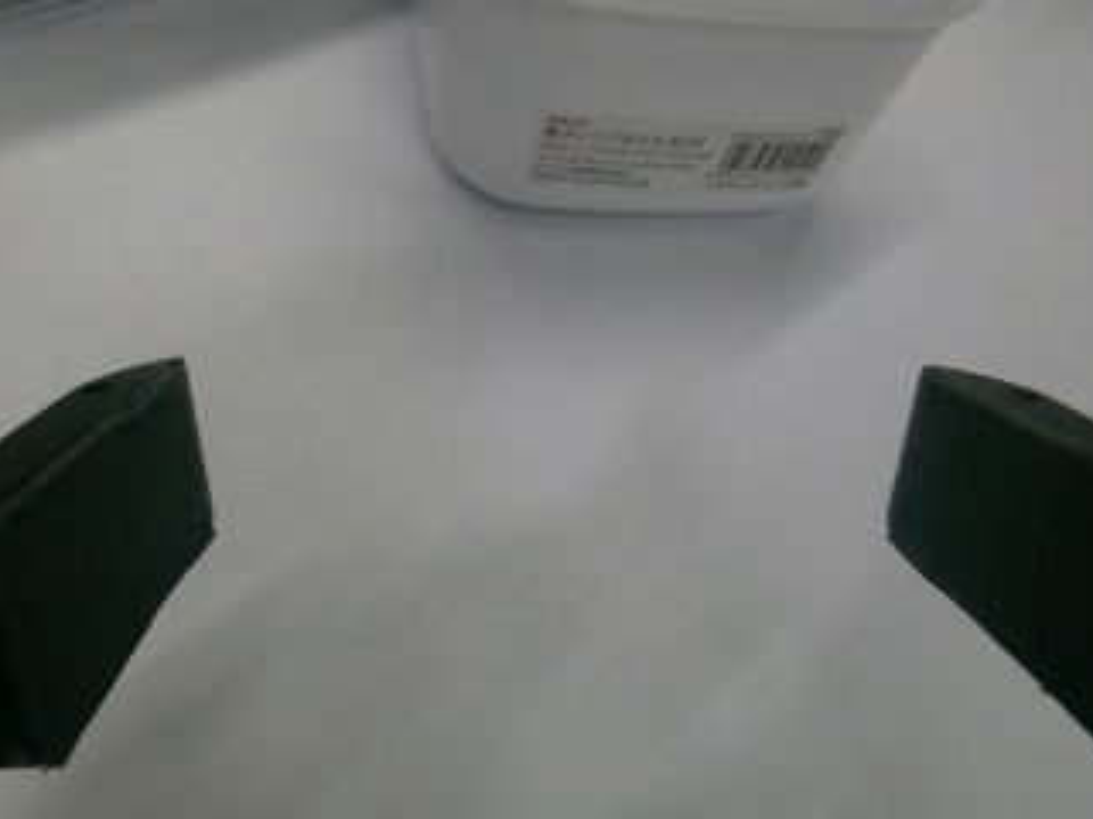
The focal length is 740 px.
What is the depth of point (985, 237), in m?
0.196
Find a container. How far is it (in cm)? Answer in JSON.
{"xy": [657, 107], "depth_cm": 14.6}
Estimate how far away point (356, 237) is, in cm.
16.4
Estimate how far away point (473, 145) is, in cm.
16.0
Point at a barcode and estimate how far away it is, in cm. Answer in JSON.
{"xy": [766, 155], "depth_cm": 16.0}
